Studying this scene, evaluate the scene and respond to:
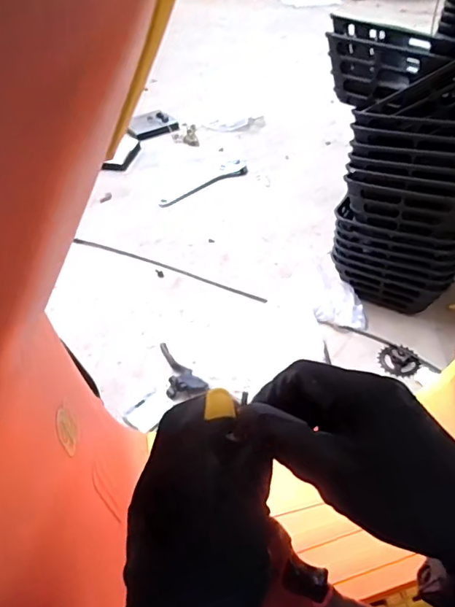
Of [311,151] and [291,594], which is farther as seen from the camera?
[311,151]

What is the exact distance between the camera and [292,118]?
6.406 feet

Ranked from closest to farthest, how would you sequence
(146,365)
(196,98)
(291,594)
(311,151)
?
(291,594) < (146,365) < (311,151) < (196,98)

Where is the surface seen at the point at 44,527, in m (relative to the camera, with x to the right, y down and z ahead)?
(-0.126, 0.154, 0.330)

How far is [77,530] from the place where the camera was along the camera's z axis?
1.239ft

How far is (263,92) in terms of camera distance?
85.78 inches

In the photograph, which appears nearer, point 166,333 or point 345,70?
point 345,70

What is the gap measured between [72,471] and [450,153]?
0.805 meters

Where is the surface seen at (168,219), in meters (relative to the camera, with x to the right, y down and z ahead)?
(-0.175, -0.251, 1.423)

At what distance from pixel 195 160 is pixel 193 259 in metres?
0.594

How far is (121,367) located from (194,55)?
2127mm

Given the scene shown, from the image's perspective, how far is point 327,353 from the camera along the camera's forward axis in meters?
1.048

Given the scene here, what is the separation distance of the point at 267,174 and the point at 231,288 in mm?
625

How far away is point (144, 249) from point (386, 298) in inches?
25.06

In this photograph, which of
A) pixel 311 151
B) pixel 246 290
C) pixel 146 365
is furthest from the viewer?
pixel 311 151

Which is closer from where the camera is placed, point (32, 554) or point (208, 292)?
point (32, 554)

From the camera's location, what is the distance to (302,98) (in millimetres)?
2104

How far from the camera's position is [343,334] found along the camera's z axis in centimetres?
107.9

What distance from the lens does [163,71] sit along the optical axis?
237.5cm

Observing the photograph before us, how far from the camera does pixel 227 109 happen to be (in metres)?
2.044

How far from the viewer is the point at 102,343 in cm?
107.5

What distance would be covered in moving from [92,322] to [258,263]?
0.456 meters

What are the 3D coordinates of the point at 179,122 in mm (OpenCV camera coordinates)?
(-195, -724, 1919)
